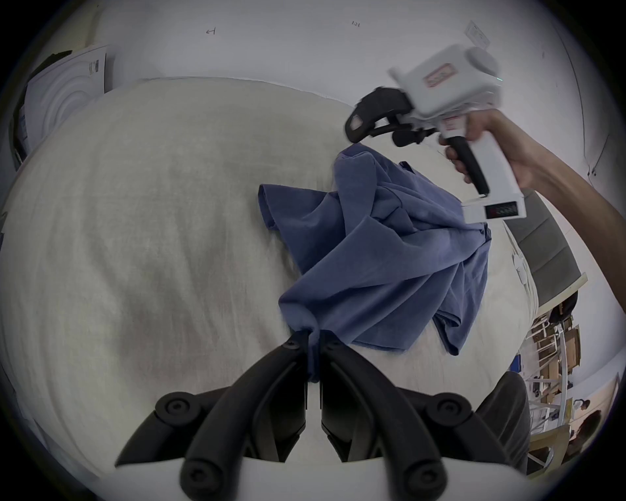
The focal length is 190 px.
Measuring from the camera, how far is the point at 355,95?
75.4 centimetres

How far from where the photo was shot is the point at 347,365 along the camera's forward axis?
7.0 centimetres

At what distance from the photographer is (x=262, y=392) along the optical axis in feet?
0.18

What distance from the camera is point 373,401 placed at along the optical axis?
48mm

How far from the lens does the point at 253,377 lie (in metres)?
0.06

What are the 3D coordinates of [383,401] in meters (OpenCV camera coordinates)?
(0.024, 0.051, 0.047)

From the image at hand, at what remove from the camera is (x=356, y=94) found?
751 mm

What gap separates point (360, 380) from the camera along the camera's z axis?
59 mm

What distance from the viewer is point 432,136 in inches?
37.31

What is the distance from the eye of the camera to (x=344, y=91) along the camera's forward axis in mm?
733
